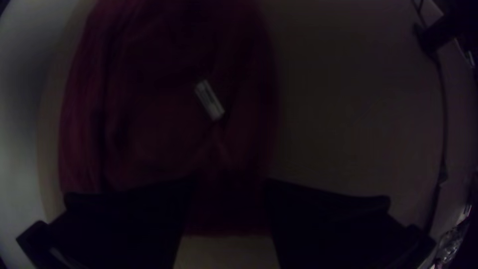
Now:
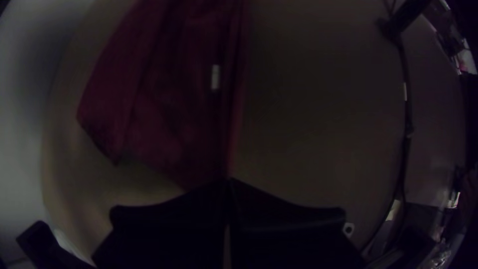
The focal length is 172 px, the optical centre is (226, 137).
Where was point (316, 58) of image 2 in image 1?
[365, 98]
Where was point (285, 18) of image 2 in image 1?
[311, 22]
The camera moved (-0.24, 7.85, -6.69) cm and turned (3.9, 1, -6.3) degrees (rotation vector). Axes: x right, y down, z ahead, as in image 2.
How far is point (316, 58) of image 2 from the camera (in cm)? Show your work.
Match in image 1: (365, 98)
Lens distortion: too large to triangulate
Depth by eye ≈ 16.0 cm
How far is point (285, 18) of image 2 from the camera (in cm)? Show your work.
Match in image 1: (311, 22)
Lens distortion: too large to triangulate
Depth by eye ≈ 16.9 cm
